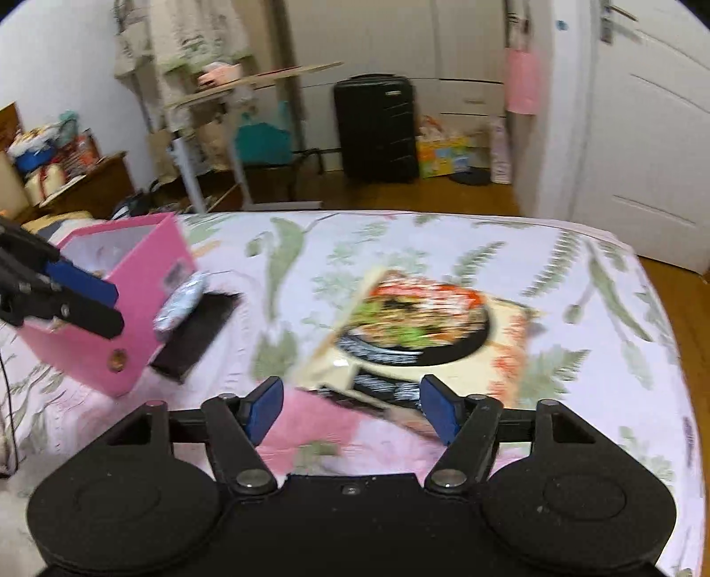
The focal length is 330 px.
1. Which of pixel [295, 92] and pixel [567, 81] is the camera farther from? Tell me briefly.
Pixel [295, 92] is more distant.
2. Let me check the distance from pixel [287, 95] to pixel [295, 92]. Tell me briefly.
Roughly 0.06 m.
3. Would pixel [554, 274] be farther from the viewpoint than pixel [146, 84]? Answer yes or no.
no
